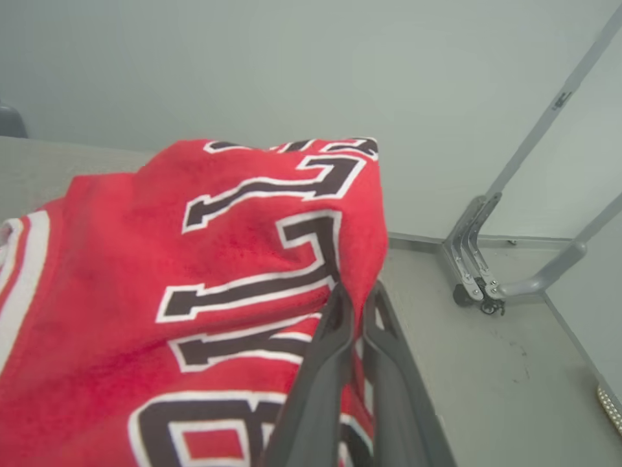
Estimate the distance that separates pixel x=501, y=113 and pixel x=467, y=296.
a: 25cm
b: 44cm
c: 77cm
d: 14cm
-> b
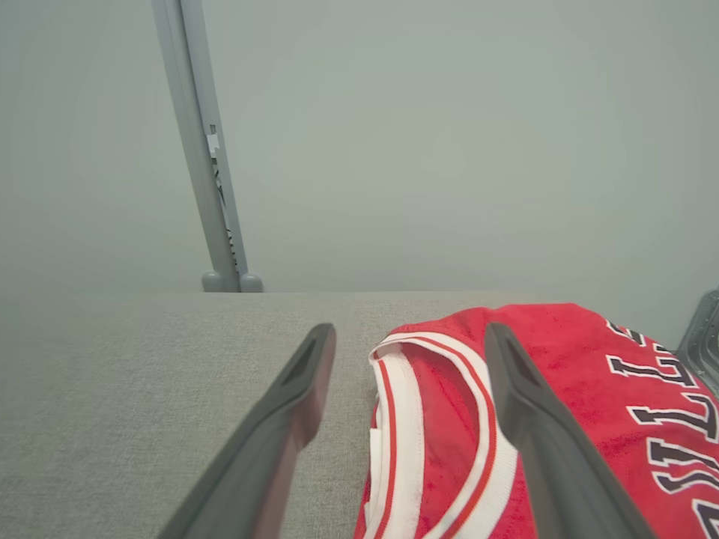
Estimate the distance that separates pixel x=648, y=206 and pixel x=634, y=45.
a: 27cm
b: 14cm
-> a
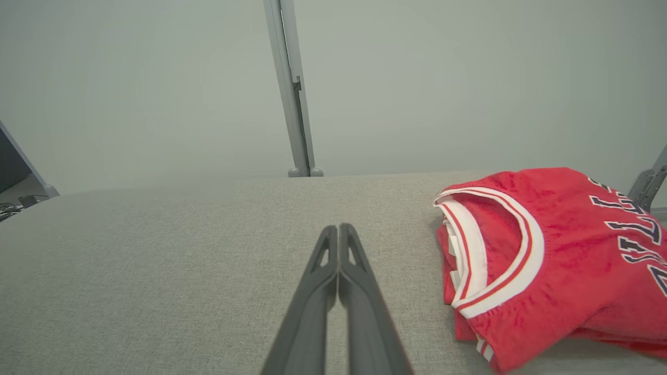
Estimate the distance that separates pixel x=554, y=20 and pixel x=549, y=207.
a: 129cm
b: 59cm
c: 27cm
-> b
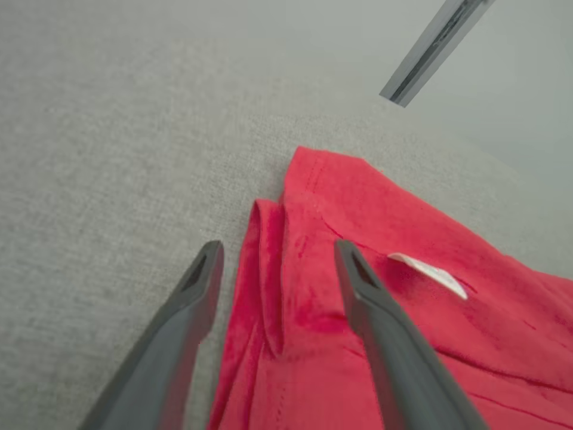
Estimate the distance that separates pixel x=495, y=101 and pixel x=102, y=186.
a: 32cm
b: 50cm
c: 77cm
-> c
